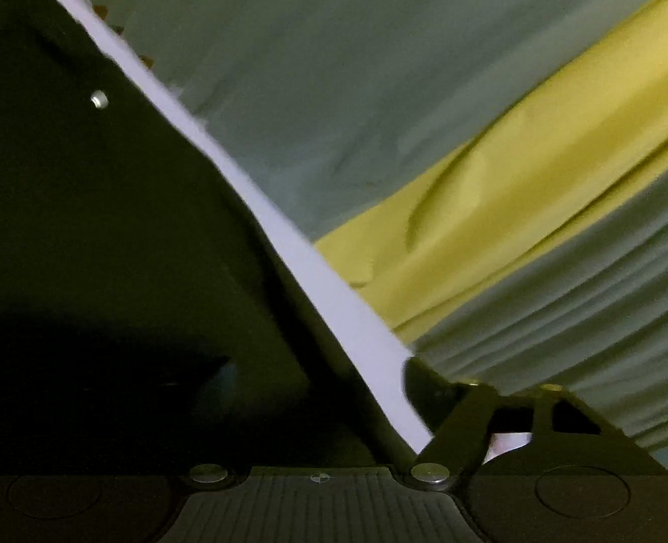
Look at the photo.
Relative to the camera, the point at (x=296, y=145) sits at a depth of 79.3 centimetres.
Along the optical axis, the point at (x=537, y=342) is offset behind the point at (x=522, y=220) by 25.5 centimetres.
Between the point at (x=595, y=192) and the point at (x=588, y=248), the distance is 18.7 centimetres.
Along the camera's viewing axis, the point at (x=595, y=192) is 62.1 centimetres out.
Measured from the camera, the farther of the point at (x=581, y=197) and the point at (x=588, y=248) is the point at (x=588, y=248).
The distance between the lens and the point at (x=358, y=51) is 65.6 centimetres.
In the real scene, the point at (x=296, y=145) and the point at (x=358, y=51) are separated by 25.1 centimetres, point to point.
